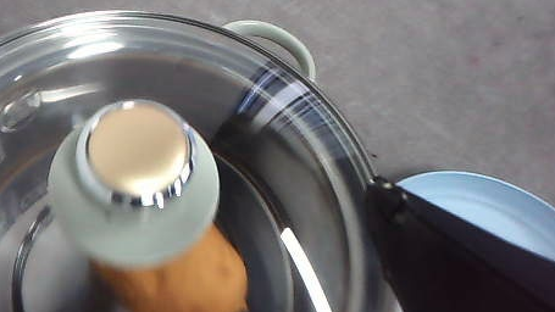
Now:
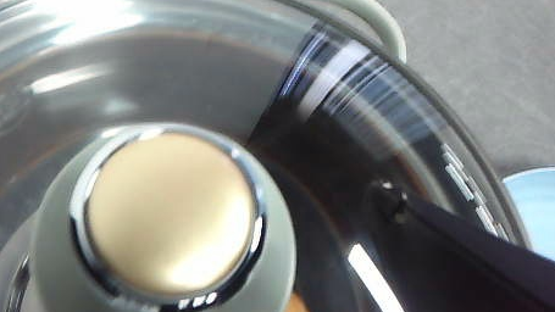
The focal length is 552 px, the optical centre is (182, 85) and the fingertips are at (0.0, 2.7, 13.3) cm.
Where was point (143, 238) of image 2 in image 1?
[121, 163]
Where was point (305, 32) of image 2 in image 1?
[242, 57]
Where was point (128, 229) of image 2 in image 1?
[112, 158]
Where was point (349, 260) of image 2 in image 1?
[281, 238]
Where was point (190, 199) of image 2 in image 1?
[150, 143]
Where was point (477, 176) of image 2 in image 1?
[358, 160]
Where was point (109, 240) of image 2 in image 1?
[101, 163]
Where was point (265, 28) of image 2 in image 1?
[213, 54]
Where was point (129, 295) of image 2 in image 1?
[112, 194]
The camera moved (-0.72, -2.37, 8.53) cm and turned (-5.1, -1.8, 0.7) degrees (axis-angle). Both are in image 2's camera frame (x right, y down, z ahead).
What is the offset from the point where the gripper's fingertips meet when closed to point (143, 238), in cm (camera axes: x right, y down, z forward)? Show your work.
In image 1: (121, 163)
Lens distortion: small
Corrected for the turn = (121, 163) rotated by (5.1, 1.8, -0.7) degrees = (140, 114)
Disparity in y = 114 − 238 = -124 px
Pixels from centre = 114 − 85 = 29 px
Depth = (focal length × move down − pixels from centre × move ahead) ÷ disparity = (552 × (-2.37) − 29 × 8.53) ÷ (-124) = (-1308.24 − 247.37) ÷ (-124) = -1555.61 ÷ (-124) = 12.5 cm
Right of the camera = (x − centre x) × depth ÷ focal length = (143 − 182) × 12.5 ÷ 552 = -0.9 cm
Down from the camera = (y − centre y) × depth ÷ focal length = (238 − 85) × 12.5 ÷ 552 = 3.5 cm
Offset = (right, down, depth) − fingertips = (-0.9, 3.5, 12.5) − (0.0, 2.7, 13.3) = (-0.9, 0.8, -0.8) cm
If I closed now, would that point be between the fingertips? yes
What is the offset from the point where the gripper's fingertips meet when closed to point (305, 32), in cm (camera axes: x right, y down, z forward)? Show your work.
In image 1: (242, 57)
Lens distortion: small
Corrected for the turn = (242, 57) rotated by (5.1, 1.8, -0.7) degrees = (260, 6)
Disparity in x = 260 − 305 = -45 px
Pixels from centre = 260 − 182 = 78 px
Depth = (focal length × move right − pixels from centre × move ahead) ÷ disparity = (552 × (-0.72) − 78 × 8.53) ÷ (-45) = (-397.44 − 665.34) ÷ (-45) = -1062.78 ÷ (-45) = 23.6 cm
Right of the camera = (x − centre x) × depth ÷ focal length = (305 − 182) × 23.6 ÷ 552 = 5.3 cm
Down from the camera = (y − centre y) × depth ÷ focal length = (32 − 85) × 23.6 ÷ 552 = -2.3 cm
Offset = (right, down, depth) − fingertips = (5.3, -2.3, 23.6) − (0.0, 2.7, 13.3) = (5.3, -5.0, 10.3) cm
If I closed now, would that point be between the fingertips? no
